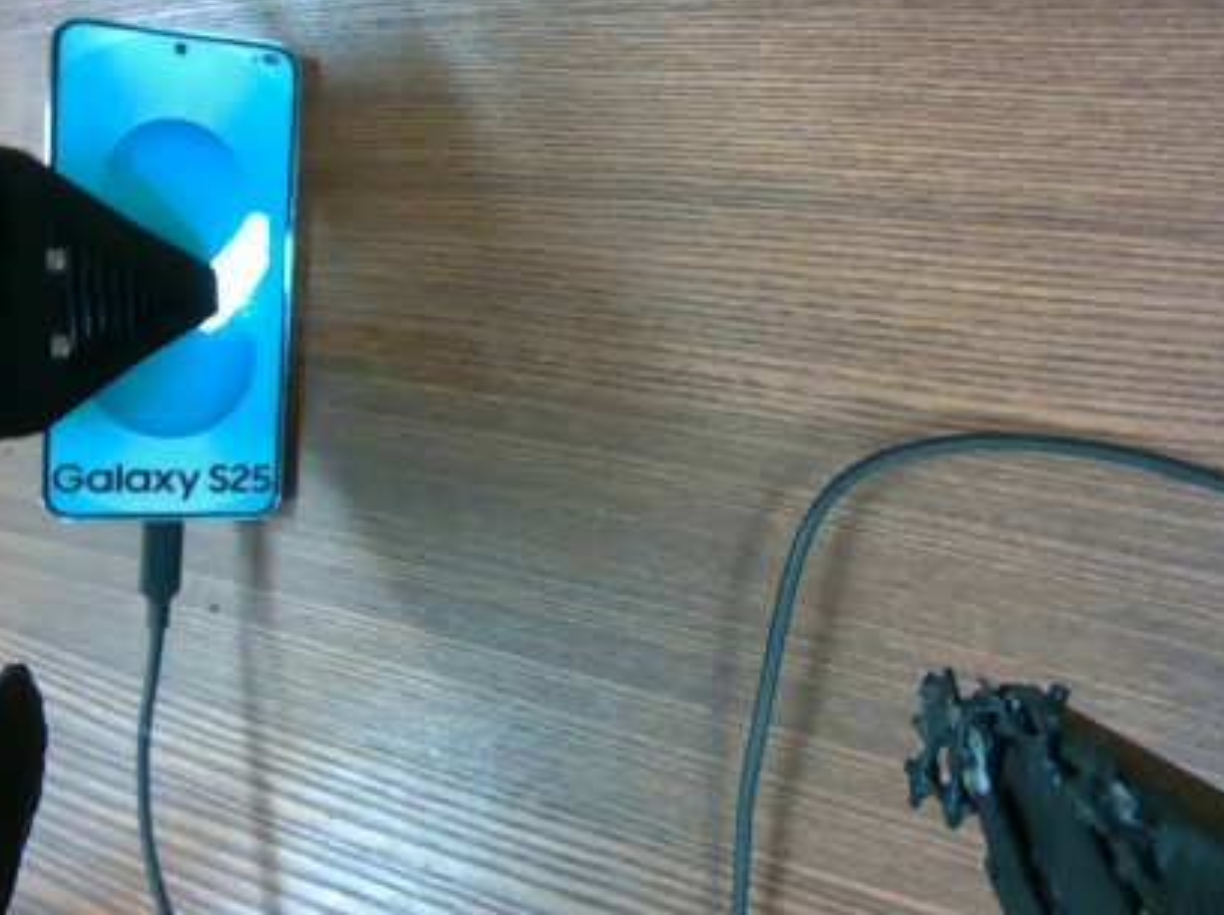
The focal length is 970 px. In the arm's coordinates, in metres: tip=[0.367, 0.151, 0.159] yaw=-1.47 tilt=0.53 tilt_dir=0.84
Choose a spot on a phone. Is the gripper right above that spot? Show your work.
Phone: pixel (172, 103)
Going straight down, the gripper lands at: (753, 480)
Error right in the image ≈ -0.157 m
Error up in the image ≈ 0.101 m
Image right, in the arm's axes = (cos(yaw), sin(yaw)) = (cos(-1.47), sin(-1.47)) = (0.101, -0.995)
Image up, in the arm's axes = (-sin(yaw), cos(yaw)) = (0.995, 0.101)
Move = error right × image right + error up × image up = -0.157 × (0.101, -0.995) + 0.101 × (0.995, 0.101) = (0.085, 0.166) m
Target = tip + move = (0.367, 0.151) + (0.085, 0.166) = (0.452, 0.317) m
Distance to move = √(0.085² + 0.166²) = 0.186 m
Lined up (within 0.02 m)? 0.186 ≥ 0.02, so no
